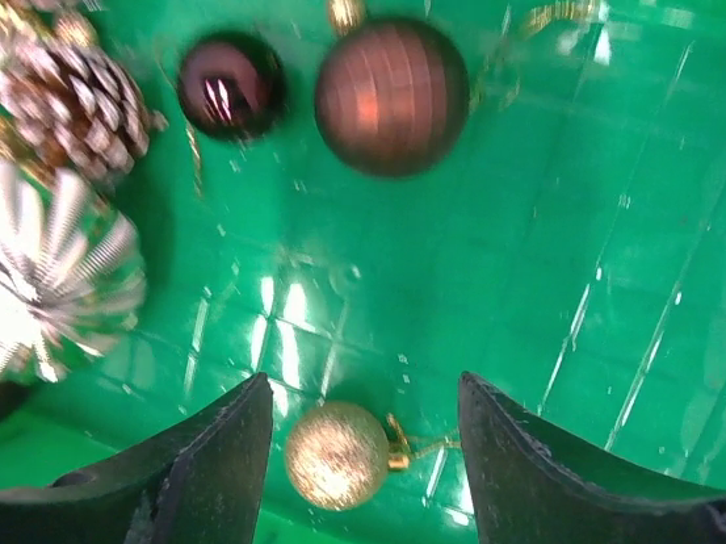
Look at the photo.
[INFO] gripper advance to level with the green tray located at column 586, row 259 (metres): 0.048
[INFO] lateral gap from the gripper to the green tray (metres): right 0.077
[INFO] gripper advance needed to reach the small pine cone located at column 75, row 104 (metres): 0.080
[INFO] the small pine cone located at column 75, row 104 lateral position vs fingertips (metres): left 0.093
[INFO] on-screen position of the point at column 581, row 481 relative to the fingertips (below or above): below
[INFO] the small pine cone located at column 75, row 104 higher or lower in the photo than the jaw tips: higher
